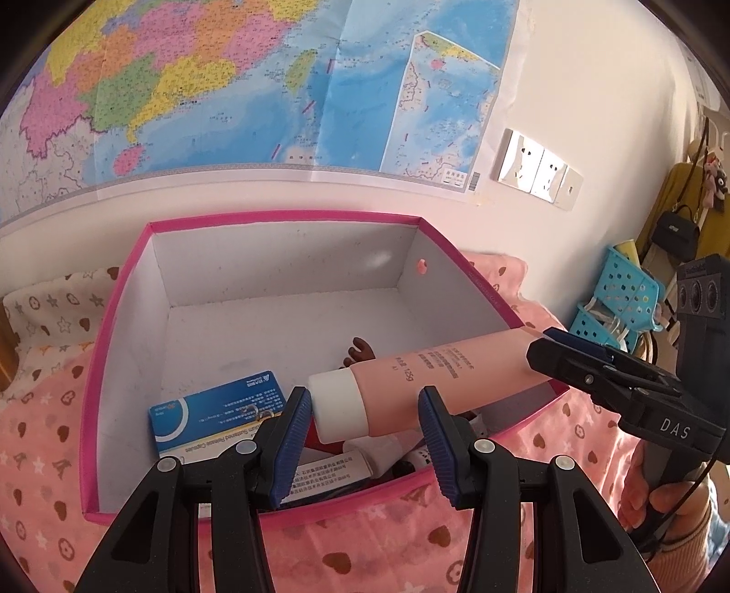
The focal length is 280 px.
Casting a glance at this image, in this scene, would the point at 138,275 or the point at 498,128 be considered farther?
the point at 498,128

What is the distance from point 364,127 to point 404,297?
201 millimetres

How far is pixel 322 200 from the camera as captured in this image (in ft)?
0.908

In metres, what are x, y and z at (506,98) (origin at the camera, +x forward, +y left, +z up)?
(0.239, -0.177, 0.281)

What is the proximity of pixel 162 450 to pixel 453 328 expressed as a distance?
26.8 cm

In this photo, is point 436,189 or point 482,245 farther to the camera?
point 482,245

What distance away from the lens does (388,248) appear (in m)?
0.307

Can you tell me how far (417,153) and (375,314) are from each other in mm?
189

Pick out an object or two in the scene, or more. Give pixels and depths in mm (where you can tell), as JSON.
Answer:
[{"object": "pink open box", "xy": [283, 216], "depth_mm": 238}, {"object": "white cap", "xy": [337, 405], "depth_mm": 117}, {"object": "blue medicine box", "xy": [214, 415], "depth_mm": 164}, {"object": "wall map", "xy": [256, 91], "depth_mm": 173}, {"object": "pink tube", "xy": [435, 380]}]

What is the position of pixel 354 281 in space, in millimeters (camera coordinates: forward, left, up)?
(325, 14, 45)

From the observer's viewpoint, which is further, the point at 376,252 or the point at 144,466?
the point at 376,252

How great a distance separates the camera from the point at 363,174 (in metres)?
0.269

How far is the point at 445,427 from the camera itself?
8.5 centimetres

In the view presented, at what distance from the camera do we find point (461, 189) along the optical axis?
322 mm

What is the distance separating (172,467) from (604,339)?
0.922 meters

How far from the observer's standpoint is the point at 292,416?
0.300 ft

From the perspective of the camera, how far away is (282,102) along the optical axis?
0.189 m

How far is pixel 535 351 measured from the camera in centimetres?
12.7
